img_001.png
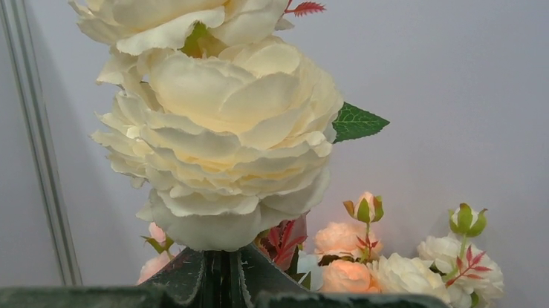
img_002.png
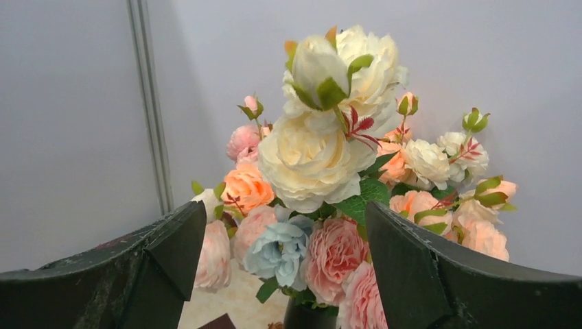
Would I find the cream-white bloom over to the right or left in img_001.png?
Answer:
right
